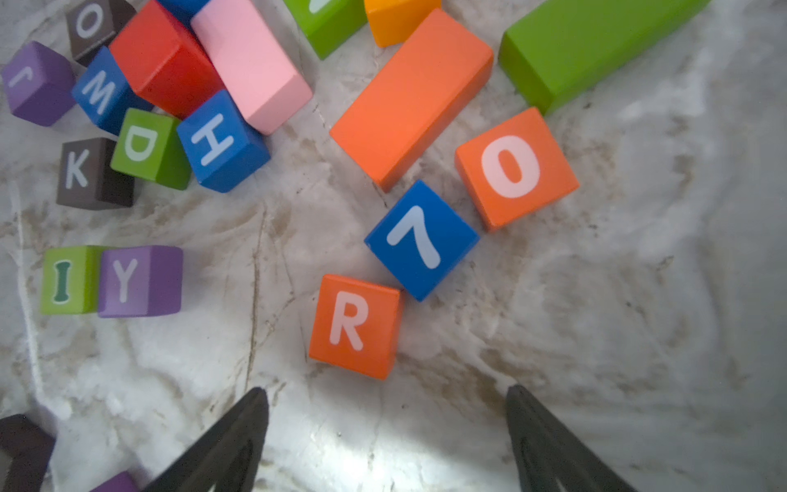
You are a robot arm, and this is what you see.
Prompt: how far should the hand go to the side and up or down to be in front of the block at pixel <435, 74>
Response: 1.6 cm to the right and 9.5 cm up to line up with the block at pixel <435, 74>.

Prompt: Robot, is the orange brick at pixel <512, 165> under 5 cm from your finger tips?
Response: nope

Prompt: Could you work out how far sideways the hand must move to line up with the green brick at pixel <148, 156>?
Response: 10.9 cm to the left, roughly.

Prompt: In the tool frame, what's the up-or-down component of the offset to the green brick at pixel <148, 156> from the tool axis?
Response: Jog 6.6 cm up.

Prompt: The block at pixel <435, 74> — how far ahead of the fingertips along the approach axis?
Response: 5.1 cm or so.

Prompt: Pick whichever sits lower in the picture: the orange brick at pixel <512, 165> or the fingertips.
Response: The fingertips are lower in the picture.

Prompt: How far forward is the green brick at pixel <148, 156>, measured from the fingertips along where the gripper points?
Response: About 6.4 cm.

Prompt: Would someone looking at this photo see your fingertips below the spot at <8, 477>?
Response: Nope.

